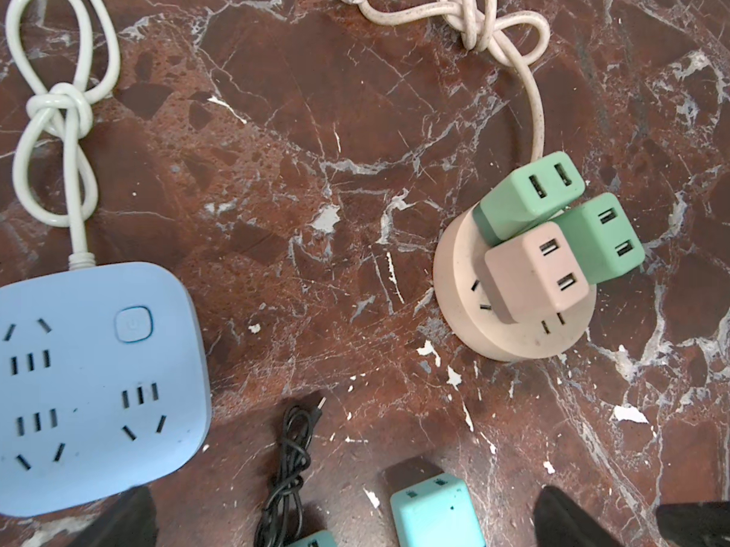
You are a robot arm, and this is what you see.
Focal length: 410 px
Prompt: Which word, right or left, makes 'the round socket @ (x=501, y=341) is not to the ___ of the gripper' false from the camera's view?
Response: right

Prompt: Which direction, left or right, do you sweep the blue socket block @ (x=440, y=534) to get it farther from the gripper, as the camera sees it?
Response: right

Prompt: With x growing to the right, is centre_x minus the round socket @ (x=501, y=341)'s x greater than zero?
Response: no

